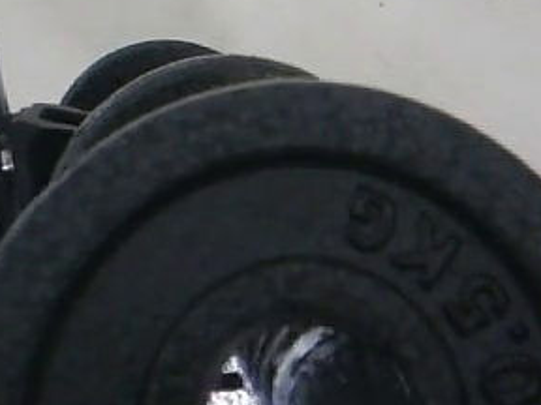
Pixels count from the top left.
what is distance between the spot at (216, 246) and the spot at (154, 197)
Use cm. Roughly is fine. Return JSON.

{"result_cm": 1}

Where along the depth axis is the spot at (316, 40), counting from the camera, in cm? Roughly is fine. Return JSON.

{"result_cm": 40}

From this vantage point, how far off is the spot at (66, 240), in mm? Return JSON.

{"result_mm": 105}

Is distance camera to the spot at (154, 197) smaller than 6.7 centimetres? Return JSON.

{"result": false}

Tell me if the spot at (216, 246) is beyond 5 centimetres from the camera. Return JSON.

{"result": true}

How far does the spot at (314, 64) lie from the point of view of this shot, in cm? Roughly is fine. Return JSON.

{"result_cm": 40}

